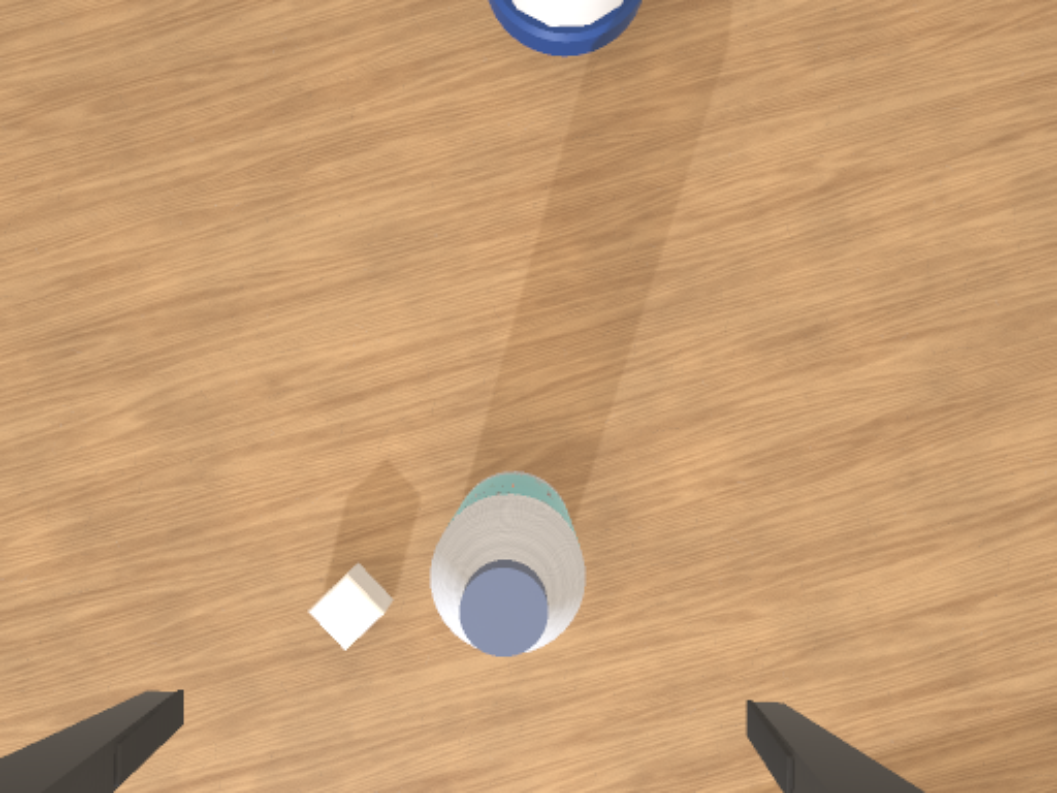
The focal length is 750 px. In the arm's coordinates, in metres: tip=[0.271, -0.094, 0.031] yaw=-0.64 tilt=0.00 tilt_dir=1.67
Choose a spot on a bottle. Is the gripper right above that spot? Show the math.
Bottle: pixel (506, 585)
Where the gripper would land: (493, 570)
Error right in the picture ≈ 0.004 m
Error up in the picture ≈ -0.006 m
Picture right, in the arm's axes = (cos(yaw), sin(yaw)) = (cos(-0.64), sin(-0.64)) = (0.802, -0.597)
Picture up, in the arm's axes = (-sin(yaw), cos(yaw)) = (0.597, 0.802)
Move = error right × picture right + error up × picture up = 0.004 × (0.802, -0.597) + (-0.006) × (0.597, 0.802) = (0.000, -0.007) m
New position = tip + move = (0.271, -0.094) + (0.000, -0.007) = (0.271, -0.101) m
Length of the move = √(0.000² + (-0.007)²) = 0.007 m
Lined up (within 0.02 m)? 0.007 < 0.02, so yes
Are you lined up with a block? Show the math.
Block: pixel (351, 606)
Where the gripper would land: (493, 570)
Error right in the picture ≈ -0.079 m
Error up in the picture ≈ -0.051 m
Picture right, in the arm's axes = (cos(yaw), sin(yaw)) = (cos(-0.64), sin(-0.64)) = (0.802, -0.597)
Picture up, in the arm's axes = (-sin(yaw), cos(yaw)) = (0.597, 0.802)
Move = error right × picture right + error up × picture up = -0.079 × (0.802, -0.597) + (-0.051) × (0.597, 0.802) = (-0.094, 0.006) m
New position = tip + move = (0.271, -0.094) + (-0.094, 0.006) = (0.177, -0.088) m
Length of the move = √((-0.094)² + 0.006²) = 0.094 m
Lined up (within 0.02 m)? 0.094 ≥ 0.02, so no
